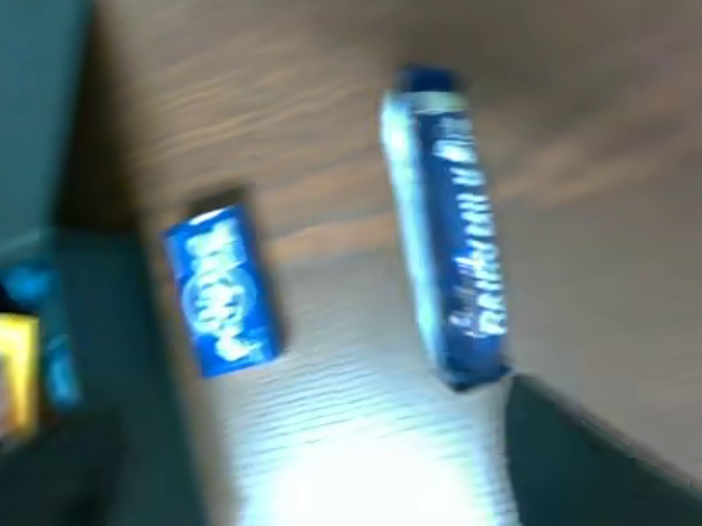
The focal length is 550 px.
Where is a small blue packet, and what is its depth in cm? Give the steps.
Position in the image: (436, 172)
Edges: (416, 67), (478, 383)
Size in pixels = sqrt((478 - 416)^2 + (383 - 67)^2) = 322 px
True size ≈ 14.3 cm
Depth = focal length * true size / size in pixels = 550 * 14.3 / 322 = 24.4 cm
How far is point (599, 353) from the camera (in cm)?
24.7
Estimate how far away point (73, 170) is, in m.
0.313
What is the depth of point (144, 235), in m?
0.301
